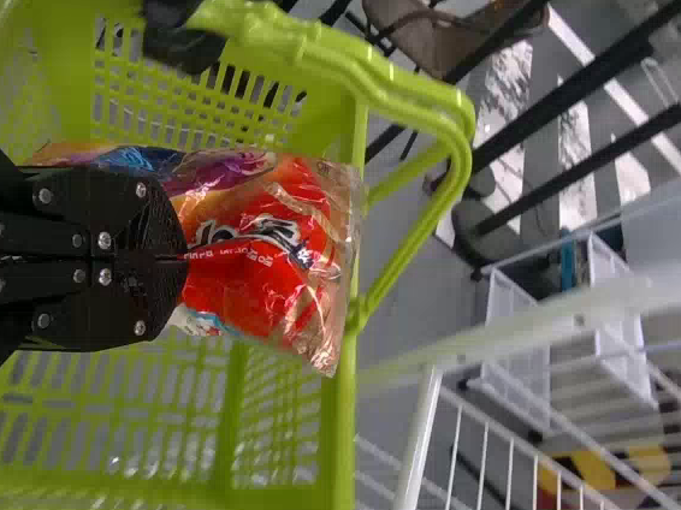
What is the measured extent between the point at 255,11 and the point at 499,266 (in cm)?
186.1

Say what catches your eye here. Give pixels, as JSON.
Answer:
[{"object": "basket", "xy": [285, 498]}, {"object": "bag", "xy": [264, 253]}]

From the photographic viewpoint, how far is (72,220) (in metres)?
0.128

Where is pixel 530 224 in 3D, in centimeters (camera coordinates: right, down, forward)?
(100.0, -16.2, 248.7)

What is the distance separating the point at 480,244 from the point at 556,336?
6.104 feet

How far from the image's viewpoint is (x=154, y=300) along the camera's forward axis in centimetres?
15.9

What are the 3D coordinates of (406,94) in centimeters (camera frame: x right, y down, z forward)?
(2.6, -6.3, 18.4)

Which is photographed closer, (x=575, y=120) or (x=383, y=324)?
(x=383, y=324)

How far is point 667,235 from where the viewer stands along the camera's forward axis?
5.908ft

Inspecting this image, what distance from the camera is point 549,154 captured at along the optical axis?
3.032 metres

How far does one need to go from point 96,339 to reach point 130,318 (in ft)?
0.045

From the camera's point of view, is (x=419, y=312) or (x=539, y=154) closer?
(x=419, y=312)

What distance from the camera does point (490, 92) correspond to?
9.433 feet

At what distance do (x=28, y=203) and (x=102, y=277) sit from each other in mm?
30

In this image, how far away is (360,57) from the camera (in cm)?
17.5

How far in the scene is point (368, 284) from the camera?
165.6cm

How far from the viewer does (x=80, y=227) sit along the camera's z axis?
129mm

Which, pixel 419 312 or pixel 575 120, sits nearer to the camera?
pixel 419 312
